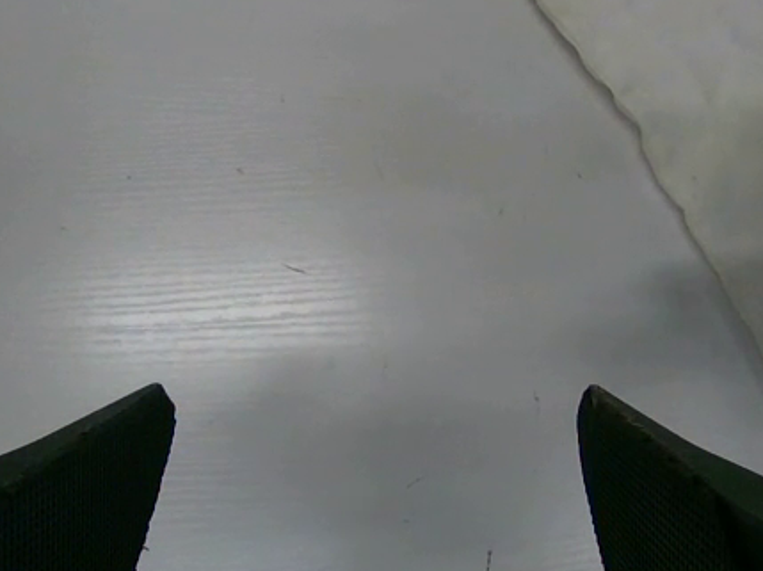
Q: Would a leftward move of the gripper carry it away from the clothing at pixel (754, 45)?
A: yes
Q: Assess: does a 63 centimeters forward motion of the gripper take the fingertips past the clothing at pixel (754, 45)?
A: yes
